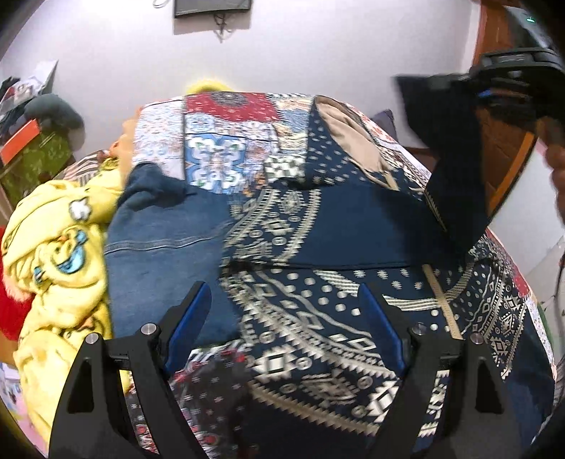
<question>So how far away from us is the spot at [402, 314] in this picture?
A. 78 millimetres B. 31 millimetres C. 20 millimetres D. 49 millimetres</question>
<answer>A</answer>
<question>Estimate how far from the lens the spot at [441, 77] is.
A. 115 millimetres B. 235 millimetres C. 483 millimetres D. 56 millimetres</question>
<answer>A</answer>
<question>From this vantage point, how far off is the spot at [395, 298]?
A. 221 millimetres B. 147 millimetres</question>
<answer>A</answer>
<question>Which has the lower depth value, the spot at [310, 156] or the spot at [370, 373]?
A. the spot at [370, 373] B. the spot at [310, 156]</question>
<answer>A</answer>
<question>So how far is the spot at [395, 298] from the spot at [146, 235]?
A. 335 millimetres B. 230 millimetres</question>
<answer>A</answer>
